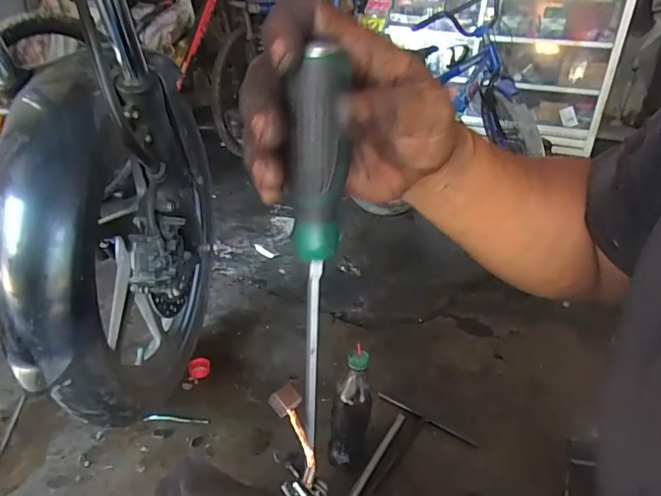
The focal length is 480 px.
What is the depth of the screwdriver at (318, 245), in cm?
26.7
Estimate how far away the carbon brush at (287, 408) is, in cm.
16.3
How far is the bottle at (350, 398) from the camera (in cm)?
72.1
